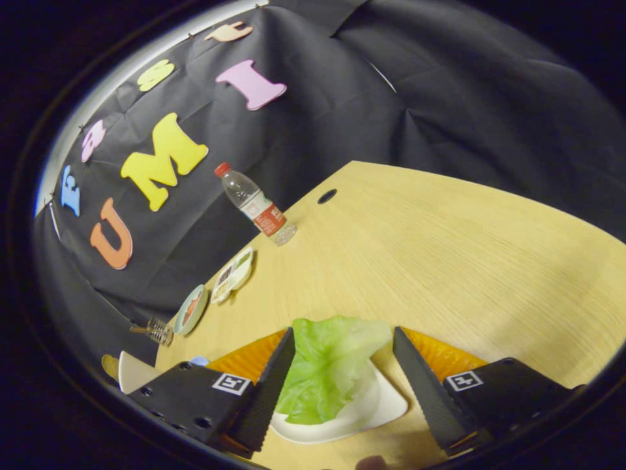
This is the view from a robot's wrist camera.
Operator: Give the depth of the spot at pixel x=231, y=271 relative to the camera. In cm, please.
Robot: 52.7cm.
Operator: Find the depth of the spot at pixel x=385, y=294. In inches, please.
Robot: 7.5in.
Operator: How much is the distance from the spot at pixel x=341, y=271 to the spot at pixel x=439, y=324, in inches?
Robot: 6.0in.
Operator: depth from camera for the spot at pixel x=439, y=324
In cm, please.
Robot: 13.0cm.
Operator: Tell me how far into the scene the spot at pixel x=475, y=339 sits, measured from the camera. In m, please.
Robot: 0.098m.
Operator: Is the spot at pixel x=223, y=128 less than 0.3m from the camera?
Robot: No.
